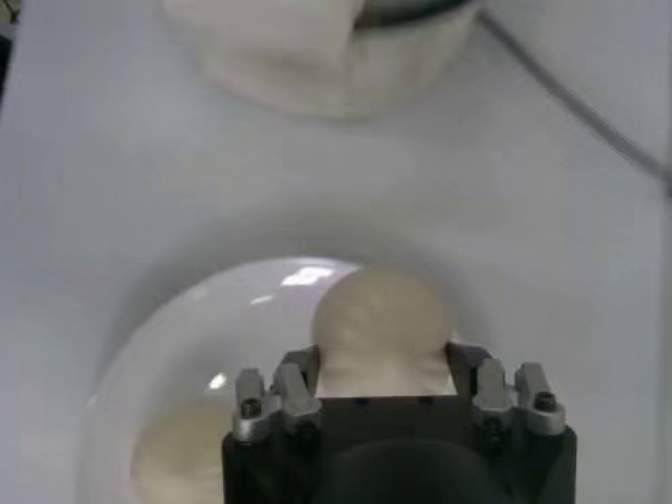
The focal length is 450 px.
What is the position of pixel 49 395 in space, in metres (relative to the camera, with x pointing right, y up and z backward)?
(-0.217, -0.109, -0.358)

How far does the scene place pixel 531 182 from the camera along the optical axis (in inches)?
15.85

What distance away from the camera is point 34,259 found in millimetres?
372

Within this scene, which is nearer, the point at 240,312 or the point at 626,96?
the point at 240,312

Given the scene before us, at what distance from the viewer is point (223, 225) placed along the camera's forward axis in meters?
0.38

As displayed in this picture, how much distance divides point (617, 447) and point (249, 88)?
0.44m

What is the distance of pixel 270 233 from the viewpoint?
38.3 centimetres

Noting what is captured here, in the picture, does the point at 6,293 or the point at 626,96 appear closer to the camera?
the point at 6,293

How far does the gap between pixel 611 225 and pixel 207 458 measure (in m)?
0.40

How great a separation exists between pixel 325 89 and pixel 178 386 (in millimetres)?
260

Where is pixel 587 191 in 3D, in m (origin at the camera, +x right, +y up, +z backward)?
(0.237, 0.057, -0.405)

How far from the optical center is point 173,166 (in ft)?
1.27

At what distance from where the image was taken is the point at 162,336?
34.7 cm

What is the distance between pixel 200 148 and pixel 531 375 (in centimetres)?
31.8

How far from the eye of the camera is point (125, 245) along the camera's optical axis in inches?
14.81

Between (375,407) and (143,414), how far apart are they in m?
0.25

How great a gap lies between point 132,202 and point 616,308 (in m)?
0.43

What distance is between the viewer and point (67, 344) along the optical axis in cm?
36.4

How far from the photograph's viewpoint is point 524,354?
0.38 meters

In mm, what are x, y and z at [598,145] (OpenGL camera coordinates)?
(252, 102, -412)
